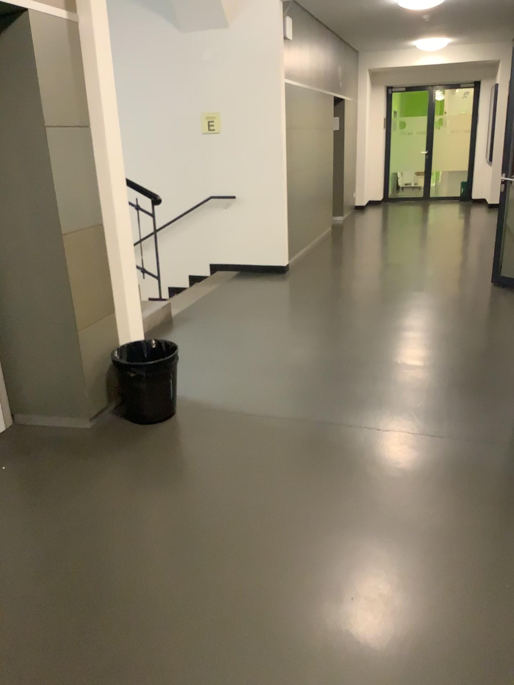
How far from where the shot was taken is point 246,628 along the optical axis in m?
1.85

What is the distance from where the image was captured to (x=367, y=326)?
468 cm

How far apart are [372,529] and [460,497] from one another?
459mm

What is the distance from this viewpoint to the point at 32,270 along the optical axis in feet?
9.70

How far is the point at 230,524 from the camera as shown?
2.36m

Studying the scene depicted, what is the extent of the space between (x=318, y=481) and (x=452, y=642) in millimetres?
960

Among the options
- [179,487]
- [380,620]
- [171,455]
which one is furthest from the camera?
[171,455]

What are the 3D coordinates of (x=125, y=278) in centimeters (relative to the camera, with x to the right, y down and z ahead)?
(-76, -33, 335)

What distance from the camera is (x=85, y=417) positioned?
320 cm

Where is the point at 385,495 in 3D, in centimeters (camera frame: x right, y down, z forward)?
(57, 70, 251)

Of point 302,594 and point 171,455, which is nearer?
point 302,594

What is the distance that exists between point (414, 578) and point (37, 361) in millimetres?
2192

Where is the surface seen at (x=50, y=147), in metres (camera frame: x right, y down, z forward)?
(-0.97, -0.89, 2.72)

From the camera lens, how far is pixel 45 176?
274cm

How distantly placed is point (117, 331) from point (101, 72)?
55.3 inches

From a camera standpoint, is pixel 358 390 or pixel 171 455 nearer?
pixel 171 455

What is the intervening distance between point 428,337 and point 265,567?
2.74m

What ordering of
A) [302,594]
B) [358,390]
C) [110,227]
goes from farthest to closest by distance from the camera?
[358,390] → [110,227] → [302,594]

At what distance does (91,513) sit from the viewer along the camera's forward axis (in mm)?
2457

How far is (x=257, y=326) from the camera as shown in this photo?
189 inches

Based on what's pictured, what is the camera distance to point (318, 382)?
3.70 meters

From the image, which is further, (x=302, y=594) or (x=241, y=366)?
(x=241, y=366)

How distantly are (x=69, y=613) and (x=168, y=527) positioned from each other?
52 cm
